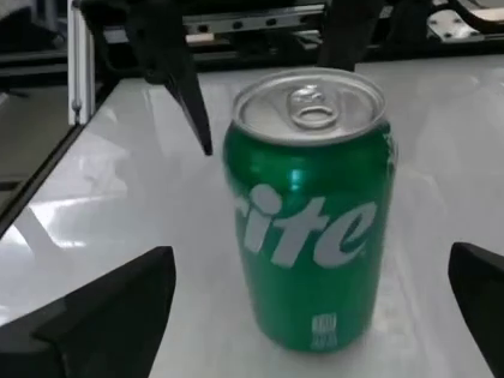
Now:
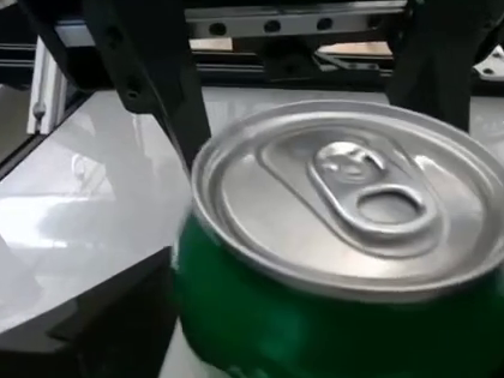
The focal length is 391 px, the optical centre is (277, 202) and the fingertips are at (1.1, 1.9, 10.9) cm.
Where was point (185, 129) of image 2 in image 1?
[189, 96]
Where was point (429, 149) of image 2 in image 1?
[345, 86]
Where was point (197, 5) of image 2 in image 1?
[191, 13]
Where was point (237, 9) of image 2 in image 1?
[215, 15]
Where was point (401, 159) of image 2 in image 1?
[330, 92]
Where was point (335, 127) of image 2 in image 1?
[298, 83]
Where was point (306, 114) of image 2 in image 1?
[283, 79]
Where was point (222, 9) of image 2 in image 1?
[206, 15]
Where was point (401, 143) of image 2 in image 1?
[332, 86]
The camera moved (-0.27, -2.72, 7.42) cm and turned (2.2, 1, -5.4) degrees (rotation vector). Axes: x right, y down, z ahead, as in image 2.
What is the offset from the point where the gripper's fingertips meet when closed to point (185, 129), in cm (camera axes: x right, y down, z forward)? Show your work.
Same point in image 1: (189, 96)
Lens distortion: small
With the camera's turn undone = (189, 96) rotated by (-2.2, -1, 5.4) degrees = (192, 104)
Shift in y = 104 - 129 = -25 px
Pixels from centre = 104 - 202 = -98 px
Depth = (focal length · move down - pixels from centre · move ahead) / shift = (391 · (-2.72) - (-98) · 7.42) / (-25) = (-1063.52 - (-727.16)) / (-25) = -336.36 / (-25) = 13.5 cm
Right of the camera = (x - centre x) · depth / focal length = (185 - 277) · 13.5 / 391 = -3.2 cm
Down from the camera = (y - centre y) · depth / focal length = (129 - 202) · 13.5 / 391 = -2.5 cm
Offset = (right, down, depth) - fingertips = (-3.2, -2.5, 13.5) - (1.1, 1.9, 10.9) = (-4.3, -4.4, 2.6) cm
Between the fingers? no
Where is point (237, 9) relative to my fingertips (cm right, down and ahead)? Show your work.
Same point in image 1: (215, 15)
Lens distortion: too large to triangulate
Estimated depth ≈ 13.2 cm
Right of the camera = (x - centre x) · depth / focal length = (237 - 277) · 13.2 / 391 = -1.4 cm
Down from the camera = (y - centre y) · depth / focal length = (9 - 202) · 13.2 / 391 = -6.5 cm
Offset = (right, down, depth) - fingertips = (-1.4, -6.5, 13.2) - (1.1, 1.9, 10.9) = (-2.5, -8.4, 2.3) cm
Between the fingers? no
